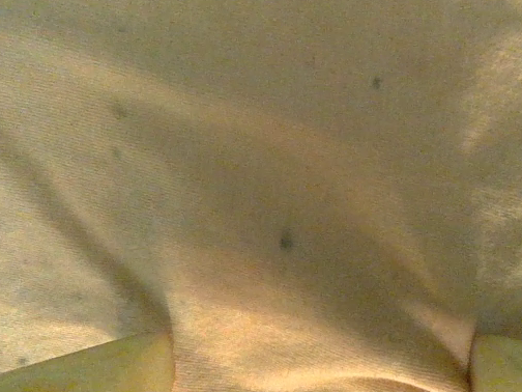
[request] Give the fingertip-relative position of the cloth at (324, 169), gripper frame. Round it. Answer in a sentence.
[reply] My fingers reach the cloth at (324, 169) once I move 0cm right, 4cm up and 1cm forward.
